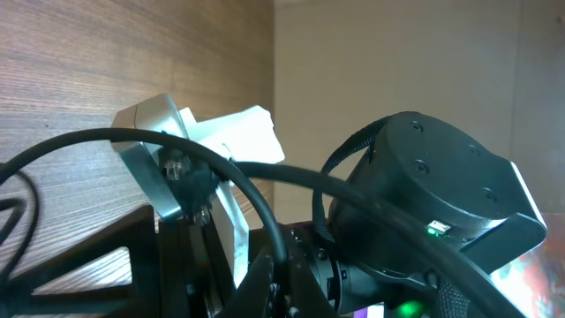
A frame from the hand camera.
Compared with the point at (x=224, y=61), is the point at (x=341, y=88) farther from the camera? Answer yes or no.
Yes
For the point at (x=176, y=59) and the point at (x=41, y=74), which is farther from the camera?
The point at (x=176, y=59)
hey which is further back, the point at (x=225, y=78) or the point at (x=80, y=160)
The point at (x=225, y=78)
